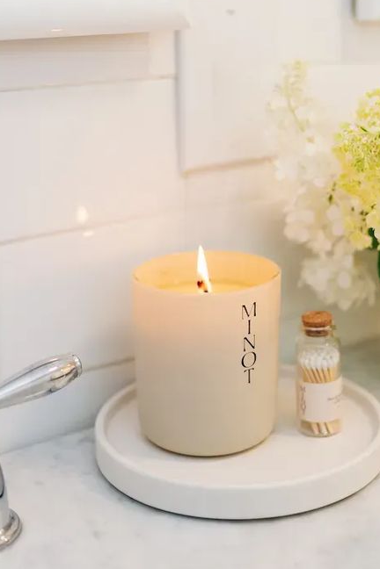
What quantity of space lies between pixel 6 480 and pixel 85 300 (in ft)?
0.46

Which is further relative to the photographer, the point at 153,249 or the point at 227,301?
the point at 153,249

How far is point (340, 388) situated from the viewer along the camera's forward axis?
69 cm

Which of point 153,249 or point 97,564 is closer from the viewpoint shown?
point 97,564

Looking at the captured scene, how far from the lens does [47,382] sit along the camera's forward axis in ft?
1.89

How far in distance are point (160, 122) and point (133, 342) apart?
172 mm

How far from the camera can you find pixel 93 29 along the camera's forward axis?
2.14ft

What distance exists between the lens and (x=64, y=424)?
2.43 ft

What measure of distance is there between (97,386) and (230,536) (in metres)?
0.20

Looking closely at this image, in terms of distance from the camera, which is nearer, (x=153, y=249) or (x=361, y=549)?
(x=361, y=549)

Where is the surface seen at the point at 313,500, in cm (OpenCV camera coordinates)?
(8, 13, 62)

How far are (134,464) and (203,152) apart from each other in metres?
0.25

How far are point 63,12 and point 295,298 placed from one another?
13.2 inches

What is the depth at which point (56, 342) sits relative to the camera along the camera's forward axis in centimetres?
72

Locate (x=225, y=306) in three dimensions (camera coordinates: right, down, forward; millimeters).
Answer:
(23, 14, 630)

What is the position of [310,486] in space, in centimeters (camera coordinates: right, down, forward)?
(7, 12, 61)

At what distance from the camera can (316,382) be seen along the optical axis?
0.68m

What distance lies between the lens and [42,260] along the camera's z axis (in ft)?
2.29

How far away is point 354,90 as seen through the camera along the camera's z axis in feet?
2.73

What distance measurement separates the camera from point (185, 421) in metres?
0.64

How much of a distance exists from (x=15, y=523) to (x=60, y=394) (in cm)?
14
